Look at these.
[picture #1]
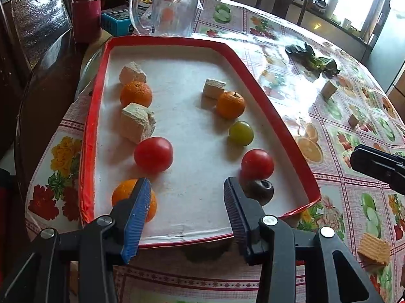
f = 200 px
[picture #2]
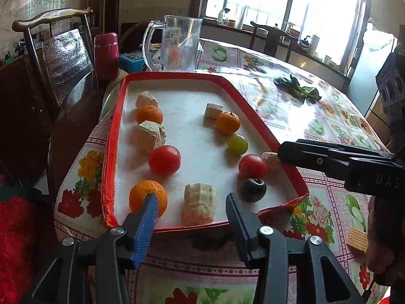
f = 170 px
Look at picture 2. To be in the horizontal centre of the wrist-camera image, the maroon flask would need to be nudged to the right.
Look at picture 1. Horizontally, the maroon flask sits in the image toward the left.
